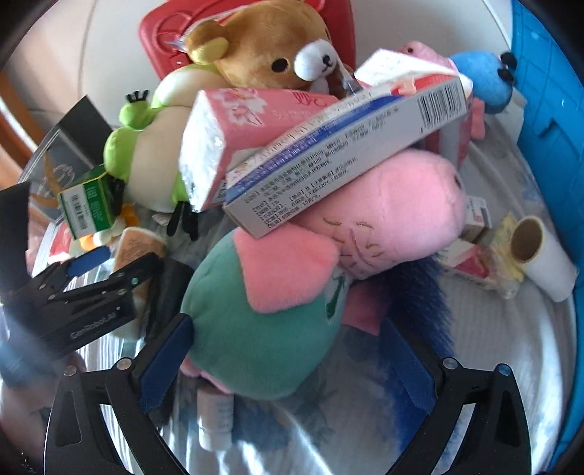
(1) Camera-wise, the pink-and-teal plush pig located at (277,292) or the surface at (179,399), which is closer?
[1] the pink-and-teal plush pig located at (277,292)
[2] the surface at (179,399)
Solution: [1]
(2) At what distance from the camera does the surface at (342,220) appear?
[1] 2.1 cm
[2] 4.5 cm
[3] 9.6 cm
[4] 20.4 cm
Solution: [3]
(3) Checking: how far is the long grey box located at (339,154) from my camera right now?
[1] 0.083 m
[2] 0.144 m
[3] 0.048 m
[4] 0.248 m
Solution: [1]
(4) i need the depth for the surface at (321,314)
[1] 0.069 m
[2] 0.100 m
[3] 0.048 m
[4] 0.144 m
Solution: [2]
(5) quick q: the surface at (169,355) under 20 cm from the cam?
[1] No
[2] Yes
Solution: [2]
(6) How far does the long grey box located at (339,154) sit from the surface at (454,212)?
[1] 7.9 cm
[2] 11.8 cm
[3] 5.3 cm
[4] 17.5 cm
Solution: [3]
